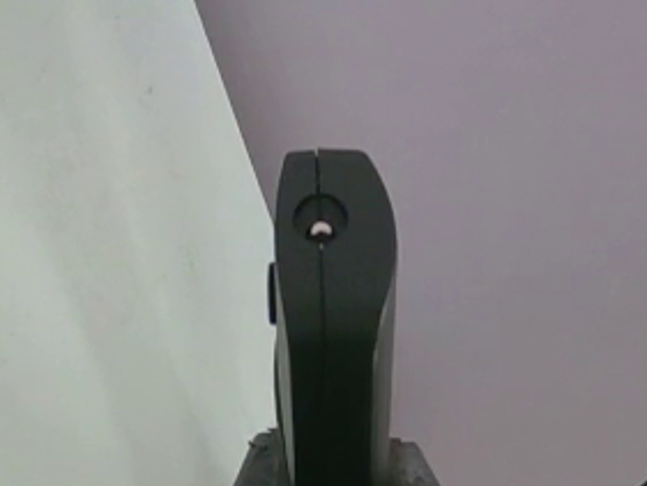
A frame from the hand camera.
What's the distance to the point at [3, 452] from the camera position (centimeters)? Approx. 37.2 cm
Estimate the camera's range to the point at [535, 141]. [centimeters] Approx. 73.9 cm
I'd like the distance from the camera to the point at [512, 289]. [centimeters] Approx. 76.8 cm
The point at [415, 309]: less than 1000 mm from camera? Yes
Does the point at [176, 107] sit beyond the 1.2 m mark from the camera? No
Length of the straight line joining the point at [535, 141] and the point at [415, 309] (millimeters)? Approx. 178 mm
